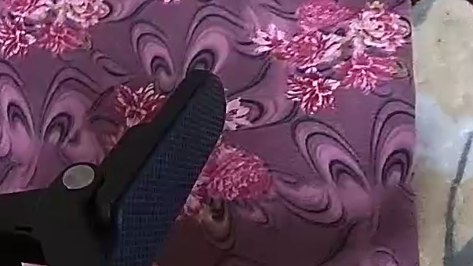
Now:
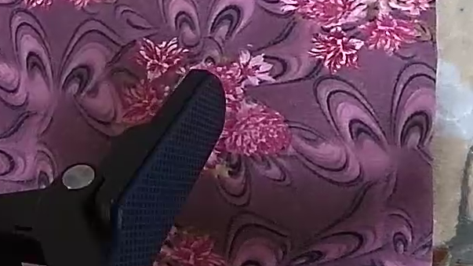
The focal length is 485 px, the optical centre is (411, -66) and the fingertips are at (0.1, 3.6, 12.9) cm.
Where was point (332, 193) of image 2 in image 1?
[316, 234]
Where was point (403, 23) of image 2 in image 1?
[379, 61]
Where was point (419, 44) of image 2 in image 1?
[396, 81]
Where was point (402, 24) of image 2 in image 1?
[377, 62]
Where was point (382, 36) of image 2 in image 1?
[358, 75]
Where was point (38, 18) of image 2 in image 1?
[15, 67]
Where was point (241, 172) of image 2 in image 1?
[224, 216]
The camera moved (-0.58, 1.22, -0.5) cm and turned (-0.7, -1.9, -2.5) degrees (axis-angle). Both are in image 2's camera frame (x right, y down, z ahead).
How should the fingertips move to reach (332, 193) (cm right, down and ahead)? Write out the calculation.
Match in image 1: (316, 234)
Lens distortion: too large to triangulate
Depth ≈ 16.6 cm
Right of the camera ≈ -3.0 cm
Down from the camera ≈ 10.0 cm
Offset = (right, down, depth) - fingertips = (-3.0, 10.0, 16.6) - (0.1, 3.6, 12.9) = (-3.1, 6.4, 3.7) cm
Would closing now pinch that exact spot? no
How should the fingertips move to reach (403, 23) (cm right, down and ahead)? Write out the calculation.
Match in image 1: (379, 61)
Lens distortion: small
Corrected for the turn = (379, 61) rotated by (0.7, 1.9, 2.5) degrees = (390, 53)
Disparity in y = 53 - 23 = 30 px
Pixels from centre = 53 - (-66) = 119 px
Depth = (focal length * move down - pixels from centre * move ahead) / disparity = (485 * 1.22 - 119 * (-0.5)) / 30 = (591.7 - (-59.5)) / 30 = 651.2 / 30 = 21.7 cm
Right of the camera = (x - centre x) * depth / focal length = (403 - 411) * 21.7 / 485 = -0.4 cm
Down from the camera = (y - centre y) * depth / focal length = (23 - (-66)) * 21.7 / 485 = 4.0 cm
Offset = (right, down, depth) - fingertips = (-0.4, 4.0, 21.7) - (0.1, 3.6, 12.9) = (-0.5, 0.4, 8.8) cm
Would closing now pinch that exact spot? no
